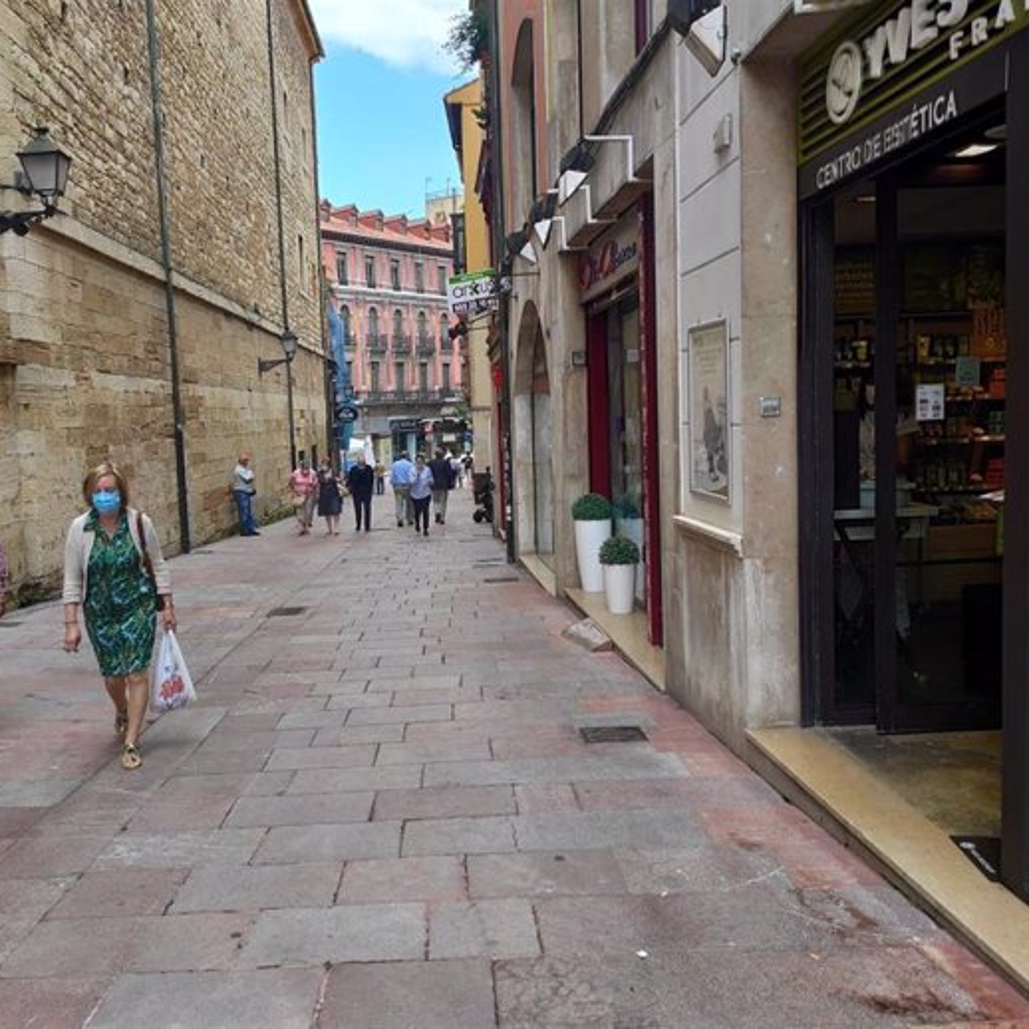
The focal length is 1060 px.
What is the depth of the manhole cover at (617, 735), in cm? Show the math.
Edge pixels: (579, 735), (645, 733)
Actual size ≈ 36.9 cm
Apparent size = √((645 − 579)² + (735 − 733)²) = 66 px
Distance = focal length × actual size / apparent size = 1060 × 36.9 / 66 = 592.6 cm
